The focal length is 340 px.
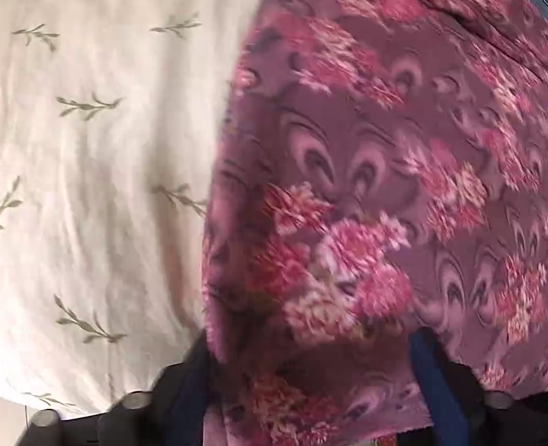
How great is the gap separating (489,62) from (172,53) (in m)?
0.231

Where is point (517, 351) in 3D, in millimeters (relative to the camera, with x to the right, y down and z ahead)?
(169, 89, 180)

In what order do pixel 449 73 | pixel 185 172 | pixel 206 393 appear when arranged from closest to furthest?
pixel 206 393 < pixel 185 172 < pixel 449 73

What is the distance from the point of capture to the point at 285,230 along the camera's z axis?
129 millimetres

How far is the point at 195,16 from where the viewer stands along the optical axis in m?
0.134

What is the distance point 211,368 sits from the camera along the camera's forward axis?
0.104 m

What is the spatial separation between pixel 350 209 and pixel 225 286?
5.9cm

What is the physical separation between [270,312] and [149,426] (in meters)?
0.066

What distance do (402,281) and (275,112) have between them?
9.1 cm

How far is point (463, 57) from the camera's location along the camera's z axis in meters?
0.194

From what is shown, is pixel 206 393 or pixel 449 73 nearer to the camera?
pixel 206 393

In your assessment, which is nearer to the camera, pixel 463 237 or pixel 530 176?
pixel 463 237

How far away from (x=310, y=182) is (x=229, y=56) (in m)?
0.067

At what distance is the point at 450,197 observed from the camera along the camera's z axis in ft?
0.520

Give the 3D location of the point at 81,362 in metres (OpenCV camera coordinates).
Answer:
(-0.076, 0.051, 0.108)

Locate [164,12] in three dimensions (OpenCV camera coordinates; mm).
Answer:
(-53, -96, 129)

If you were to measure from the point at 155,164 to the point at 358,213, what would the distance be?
0.084 m

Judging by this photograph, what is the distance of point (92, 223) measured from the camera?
11.7cm

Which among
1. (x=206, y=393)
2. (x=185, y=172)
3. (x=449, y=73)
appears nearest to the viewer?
(x=206, y=393)

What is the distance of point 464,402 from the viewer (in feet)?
0.215

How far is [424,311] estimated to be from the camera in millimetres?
145

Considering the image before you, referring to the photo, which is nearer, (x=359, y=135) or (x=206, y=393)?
(x=206, y=393)

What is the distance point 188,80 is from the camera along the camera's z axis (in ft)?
0.424
